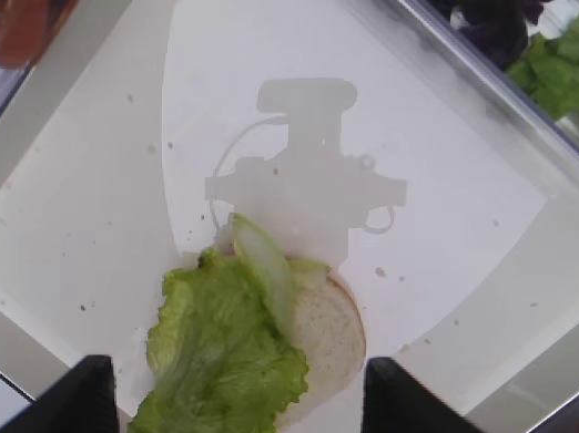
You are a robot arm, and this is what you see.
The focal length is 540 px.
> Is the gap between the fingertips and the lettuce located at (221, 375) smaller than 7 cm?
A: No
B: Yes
A
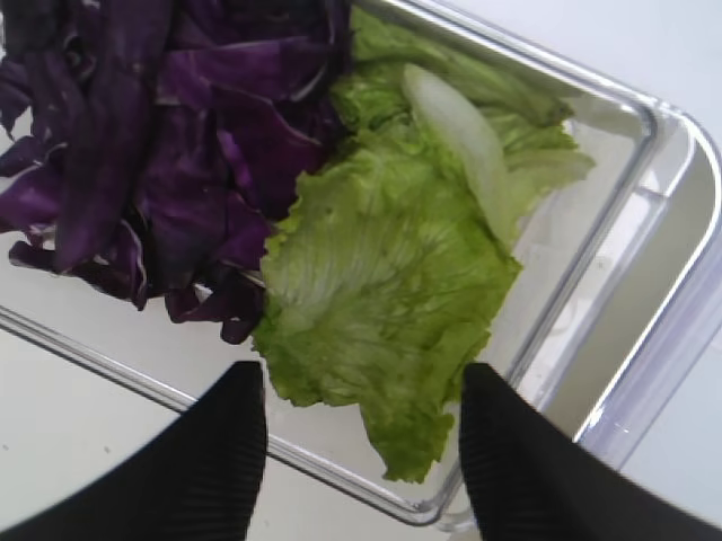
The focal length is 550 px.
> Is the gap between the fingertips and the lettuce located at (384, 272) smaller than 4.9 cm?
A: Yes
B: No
B
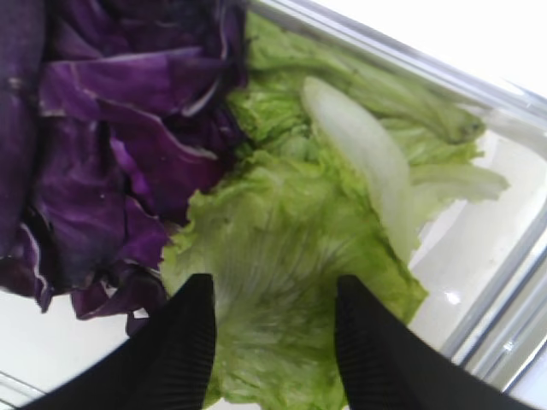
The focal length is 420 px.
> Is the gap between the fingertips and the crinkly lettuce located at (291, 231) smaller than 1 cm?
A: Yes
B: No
B
